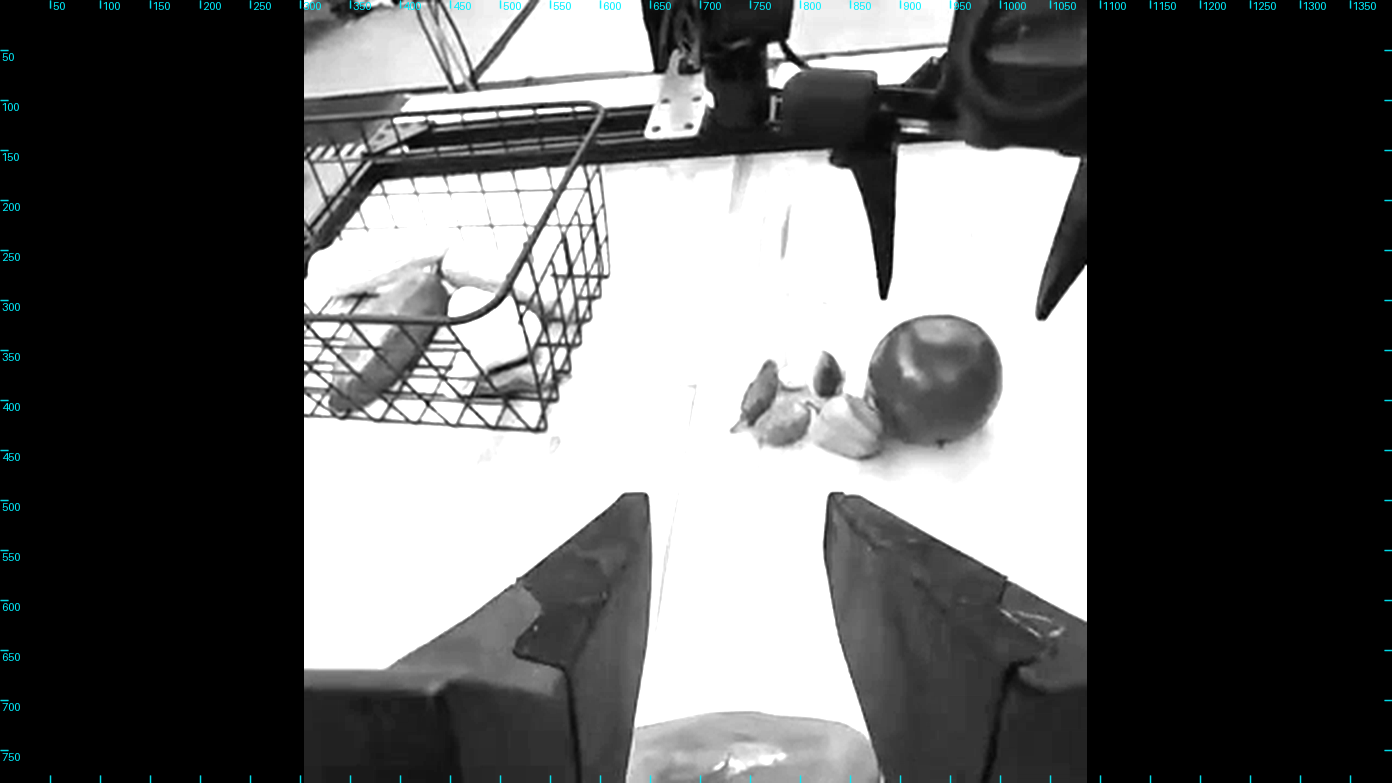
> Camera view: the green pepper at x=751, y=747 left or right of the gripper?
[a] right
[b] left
a
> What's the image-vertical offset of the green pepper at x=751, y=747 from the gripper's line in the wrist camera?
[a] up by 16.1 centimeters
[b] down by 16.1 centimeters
b
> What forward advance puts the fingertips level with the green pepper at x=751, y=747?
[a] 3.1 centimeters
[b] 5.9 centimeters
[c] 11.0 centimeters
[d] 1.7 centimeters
c
